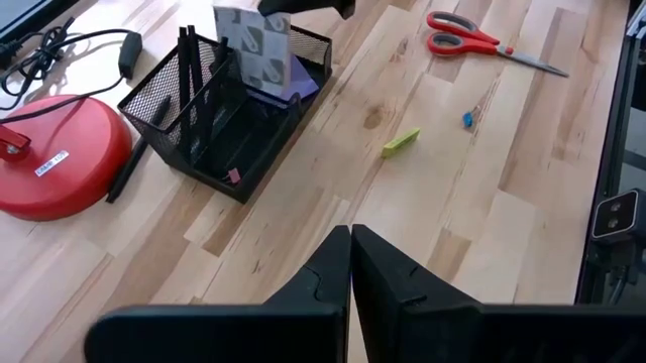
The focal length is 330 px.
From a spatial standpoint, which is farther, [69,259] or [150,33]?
[150,33]

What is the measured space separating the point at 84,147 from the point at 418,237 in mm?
360

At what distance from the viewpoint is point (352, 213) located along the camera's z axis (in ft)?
1.113

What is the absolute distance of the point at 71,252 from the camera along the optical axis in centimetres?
32.0

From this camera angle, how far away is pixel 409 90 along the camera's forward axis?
0.410 m

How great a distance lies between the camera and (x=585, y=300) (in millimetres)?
302

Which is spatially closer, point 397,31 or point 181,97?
point 181,97

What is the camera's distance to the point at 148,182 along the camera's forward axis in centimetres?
35.4

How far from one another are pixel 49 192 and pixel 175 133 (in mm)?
156

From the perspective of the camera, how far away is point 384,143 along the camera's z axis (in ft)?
1.233

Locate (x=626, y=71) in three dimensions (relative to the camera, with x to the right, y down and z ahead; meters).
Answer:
(0.396, -0.149, 0.426)

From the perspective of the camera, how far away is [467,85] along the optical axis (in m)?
0.415

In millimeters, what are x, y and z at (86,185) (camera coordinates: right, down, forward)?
(-242, 1, 327)

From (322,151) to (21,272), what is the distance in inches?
12.55

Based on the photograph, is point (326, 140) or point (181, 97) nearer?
point (181, 97)

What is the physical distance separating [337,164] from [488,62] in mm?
257

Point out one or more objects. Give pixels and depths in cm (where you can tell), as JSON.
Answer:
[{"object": "dark pen", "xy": [126, 175], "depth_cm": 35.2}, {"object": "black mesh organizer", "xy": [217, 121]}]

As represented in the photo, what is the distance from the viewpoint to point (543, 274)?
0.313 metres
